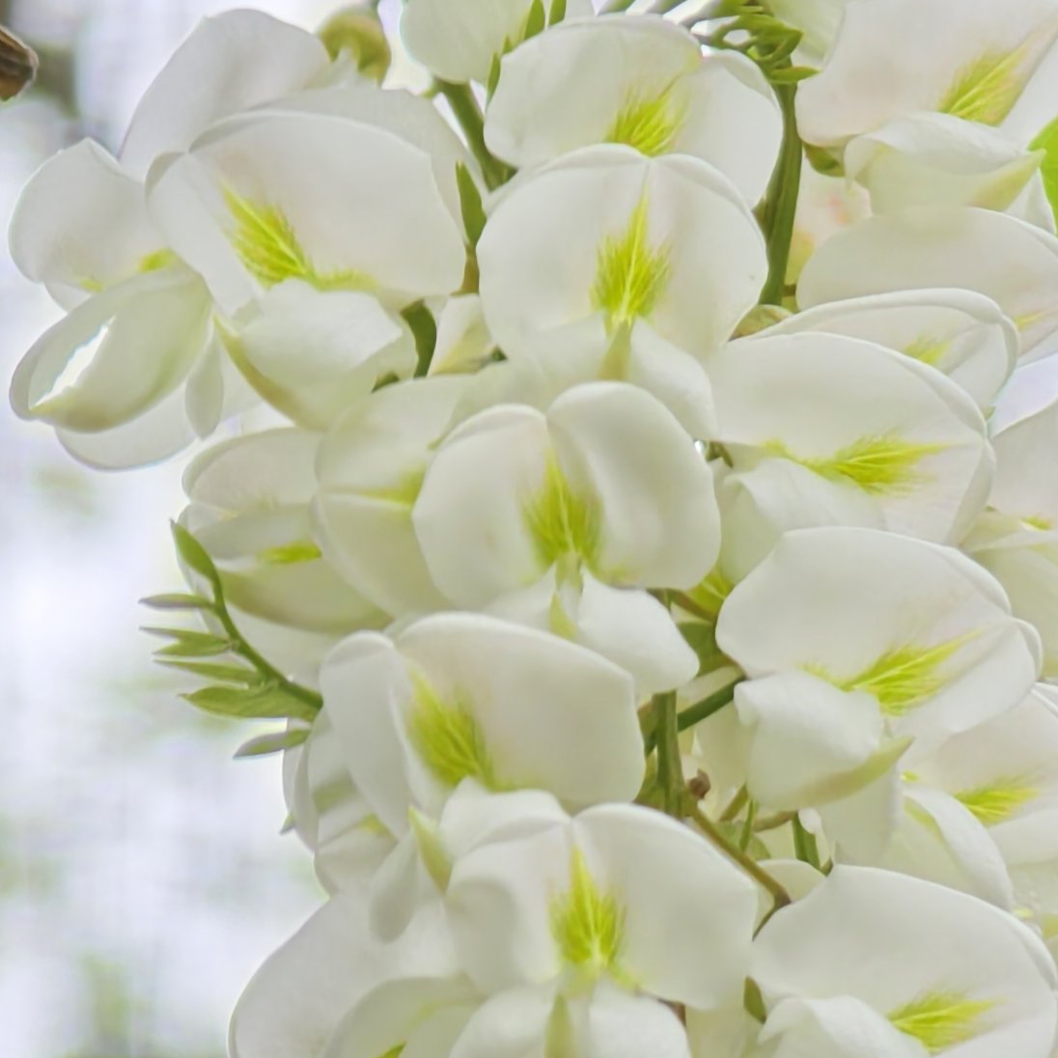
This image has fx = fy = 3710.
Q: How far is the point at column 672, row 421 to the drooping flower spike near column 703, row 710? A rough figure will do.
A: 2 centimetres
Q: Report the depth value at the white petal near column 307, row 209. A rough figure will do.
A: 25 centimetres
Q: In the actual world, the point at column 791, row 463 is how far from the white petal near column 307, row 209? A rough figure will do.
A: 4 centimetres
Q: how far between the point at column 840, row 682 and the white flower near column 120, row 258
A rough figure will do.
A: 7 centimetres
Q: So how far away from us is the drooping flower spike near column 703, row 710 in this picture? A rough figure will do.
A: 24 centimetres
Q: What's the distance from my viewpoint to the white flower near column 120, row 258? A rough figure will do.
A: 27 centimetres
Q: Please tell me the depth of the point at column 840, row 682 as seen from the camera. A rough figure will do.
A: 24 centimetres
